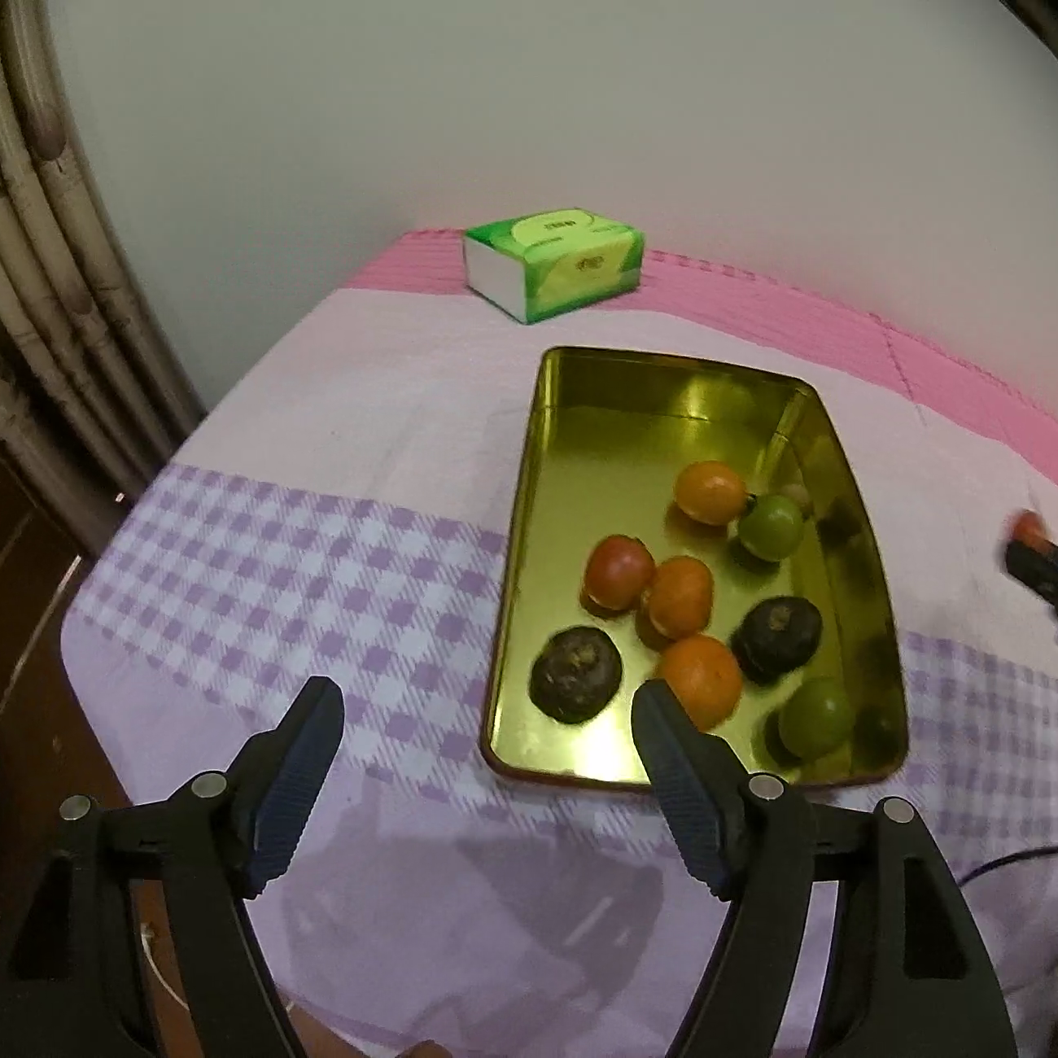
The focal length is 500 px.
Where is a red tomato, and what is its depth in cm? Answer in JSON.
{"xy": [618, 572], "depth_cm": 21.6}
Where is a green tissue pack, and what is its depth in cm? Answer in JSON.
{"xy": [554, 263], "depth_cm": 34.0}
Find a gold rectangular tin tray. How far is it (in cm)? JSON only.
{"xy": [662, 408], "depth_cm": 29.8}
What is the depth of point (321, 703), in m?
0.101
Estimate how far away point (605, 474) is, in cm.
27.7
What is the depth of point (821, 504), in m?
0.242
